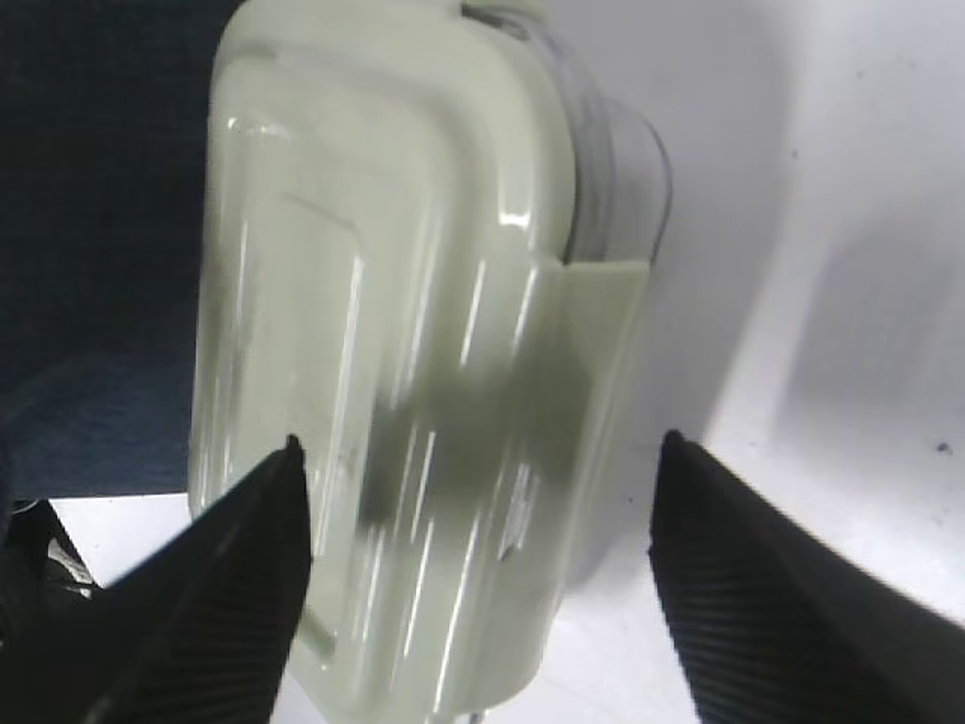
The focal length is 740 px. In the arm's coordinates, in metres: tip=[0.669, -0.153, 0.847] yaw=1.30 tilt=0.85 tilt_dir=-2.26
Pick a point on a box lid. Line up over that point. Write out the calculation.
Box lid: at (394, 347)
Going straight down, the gripper lands at: (478, 489)
Offset right in the image ≈ -0.013 m
Offset up in the image ≈ 0.023 m
Image right, in the arm's axes = (cos(yaw), sin(yaw)) = (cos(1.30), sin(1.30)) = (0.267, 0.964)
Image up, in the arm's axes = (-sin(yaw), cos(yaw)) = (-0.964, 0.267)
Move = offset right × image right + offset up × image up = -0.013 × (0.267, 0.964) + 0.023 × (-0.964, 0.267) = (-0.026, -0.006) m
New position = tip + move = (0.669, -0.153) + (-0.026, -0.006) = (0.643, -0.159) m
Distance to move = √((-0.026)² + (-0.006)²) = 0.027 m
Already lined up (within 0.02 m)? 0.027 ≥ 0.02, so no
